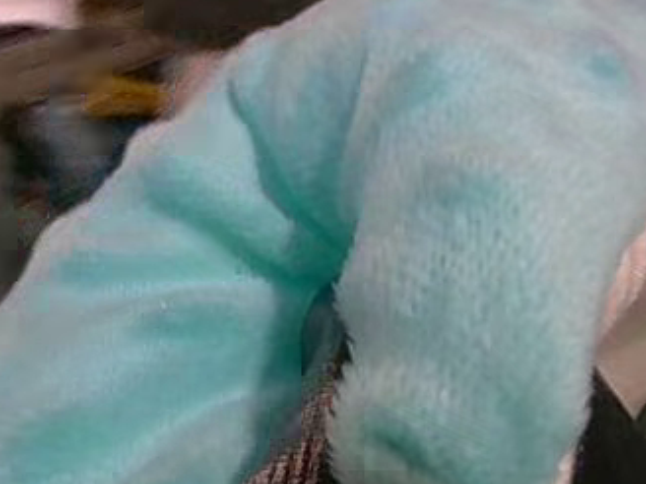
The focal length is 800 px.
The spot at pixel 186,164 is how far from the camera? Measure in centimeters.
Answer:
Around 12.0 centimeters.
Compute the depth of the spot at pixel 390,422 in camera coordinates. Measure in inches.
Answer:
Around 2.4 inches.
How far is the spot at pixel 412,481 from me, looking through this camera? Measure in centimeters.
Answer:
Around 6.0 centimeters.
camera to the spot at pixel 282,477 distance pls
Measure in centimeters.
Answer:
Around 6.5 centimeters.
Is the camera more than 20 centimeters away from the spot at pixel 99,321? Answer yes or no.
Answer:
No.
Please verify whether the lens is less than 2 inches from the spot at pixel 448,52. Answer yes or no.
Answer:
No.
